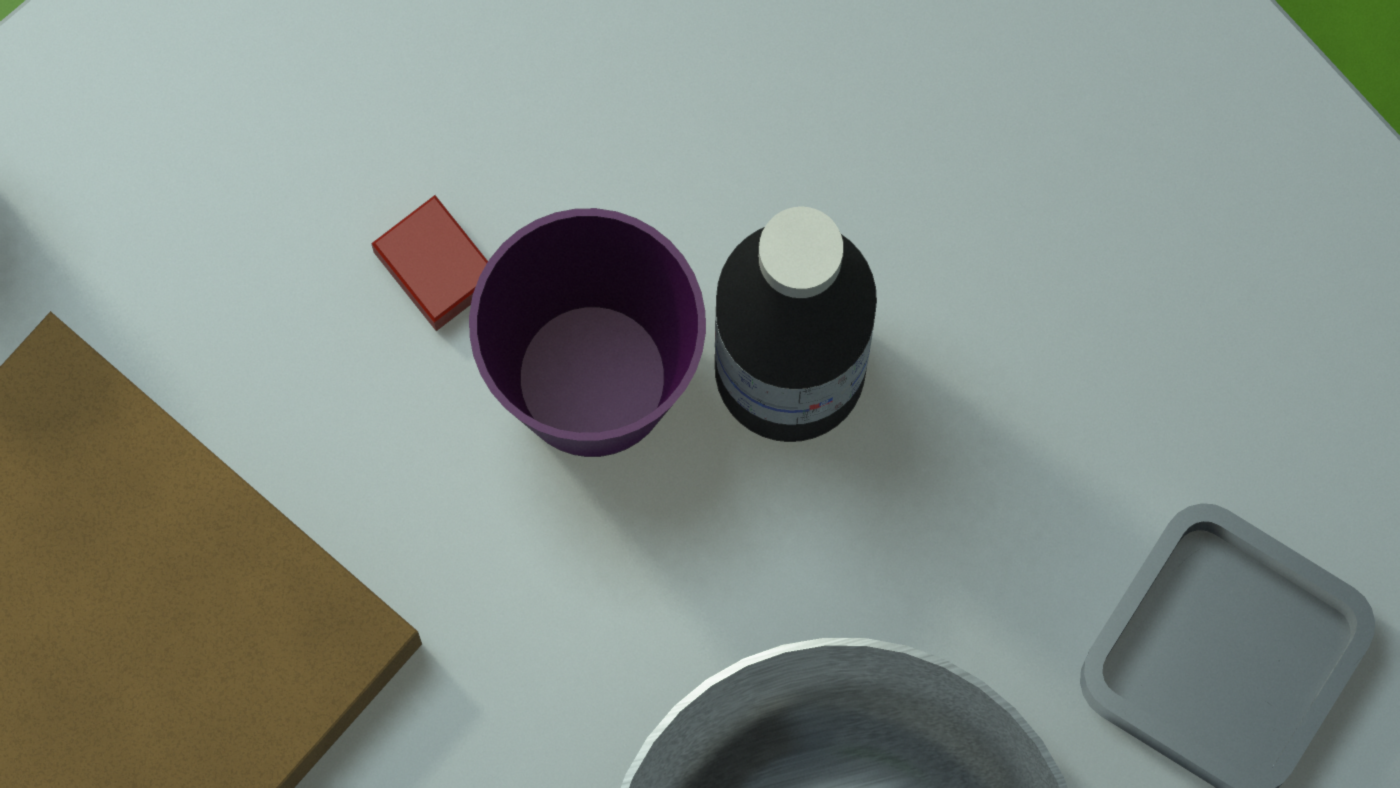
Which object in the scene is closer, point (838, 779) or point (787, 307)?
point (787, 307)

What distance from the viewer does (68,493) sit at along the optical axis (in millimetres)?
2268

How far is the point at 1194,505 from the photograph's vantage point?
2.280 m

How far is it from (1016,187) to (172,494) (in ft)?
1.172

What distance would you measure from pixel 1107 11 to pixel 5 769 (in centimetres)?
53.1

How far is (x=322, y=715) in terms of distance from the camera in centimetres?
225.3

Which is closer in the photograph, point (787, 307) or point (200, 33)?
point (787, 307)

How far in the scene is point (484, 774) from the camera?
2.286 meters

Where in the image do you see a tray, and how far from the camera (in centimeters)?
[1227, 650], 229.2 centimeters

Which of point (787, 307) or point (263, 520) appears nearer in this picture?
point (787, 307)

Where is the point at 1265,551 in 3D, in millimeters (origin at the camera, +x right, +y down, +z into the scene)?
(220, 61, 2277)

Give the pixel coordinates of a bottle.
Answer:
(793, 327)

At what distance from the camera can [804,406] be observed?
87.93 inches

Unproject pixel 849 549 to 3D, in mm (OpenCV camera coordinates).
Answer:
(59, 61, 2302)

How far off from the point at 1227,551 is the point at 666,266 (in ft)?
0.844

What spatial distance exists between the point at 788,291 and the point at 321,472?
0.288m

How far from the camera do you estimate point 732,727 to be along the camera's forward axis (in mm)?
2270

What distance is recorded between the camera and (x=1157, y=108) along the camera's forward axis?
91.92 inches

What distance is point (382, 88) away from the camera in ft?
7.663
